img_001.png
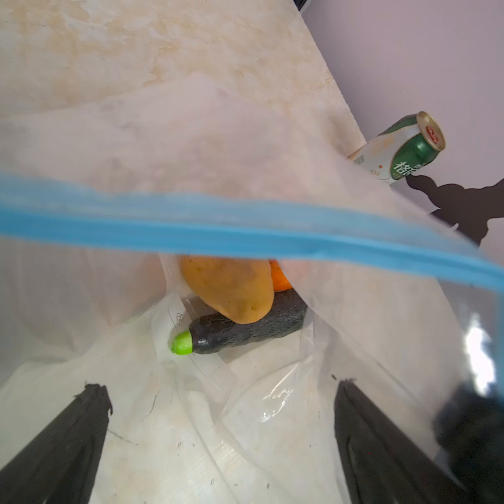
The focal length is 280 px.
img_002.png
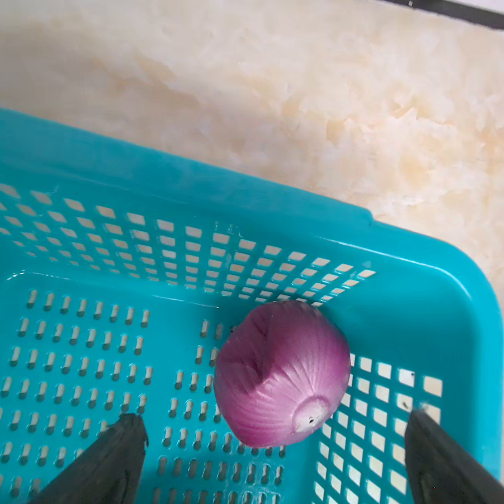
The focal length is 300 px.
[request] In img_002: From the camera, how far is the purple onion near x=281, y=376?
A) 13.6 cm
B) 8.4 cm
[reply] A
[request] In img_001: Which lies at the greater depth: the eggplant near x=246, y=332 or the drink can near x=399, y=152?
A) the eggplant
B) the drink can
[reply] B
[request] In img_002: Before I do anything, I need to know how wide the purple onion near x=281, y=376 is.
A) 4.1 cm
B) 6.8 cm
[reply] B
